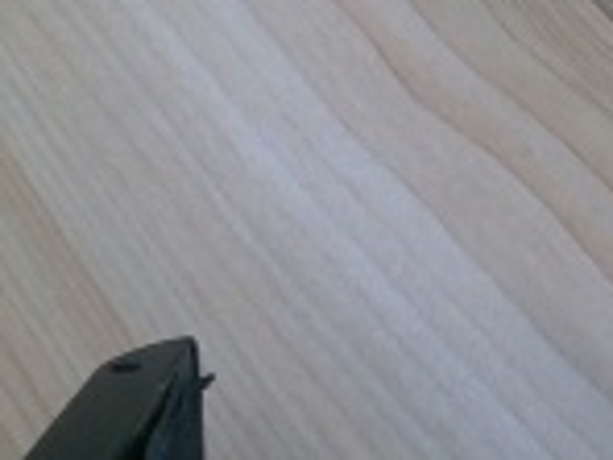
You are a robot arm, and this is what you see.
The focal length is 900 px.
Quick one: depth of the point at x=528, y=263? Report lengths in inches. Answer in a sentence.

The camera sees the point at x=528, y=263 at a depth of 6 in.

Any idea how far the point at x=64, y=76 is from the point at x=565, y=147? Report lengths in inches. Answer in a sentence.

The estimated distance from the point at x=565, y=147 to the point at x=64, y=76 is 4 in.

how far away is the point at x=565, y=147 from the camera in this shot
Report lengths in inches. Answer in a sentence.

From the lens, the point at x=565, y=147 is about 7 in away.

